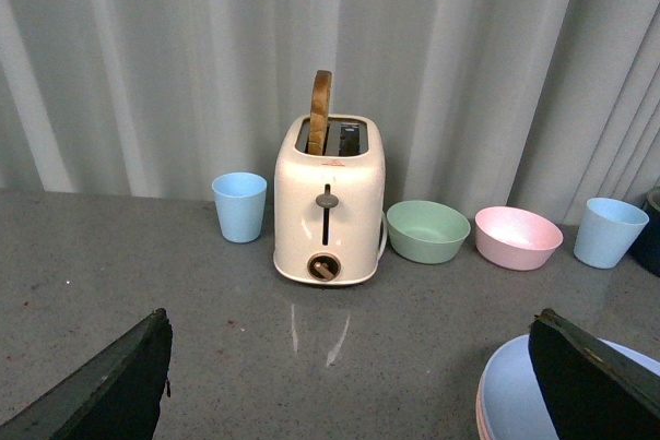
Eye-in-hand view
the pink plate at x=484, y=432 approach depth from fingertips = 0.13 meters
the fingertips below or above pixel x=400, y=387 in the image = Above
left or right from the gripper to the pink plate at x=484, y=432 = Right
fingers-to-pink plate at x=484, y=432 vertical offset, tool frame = 0.22 meters down
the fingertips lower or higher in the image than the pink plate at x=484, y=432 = Higher
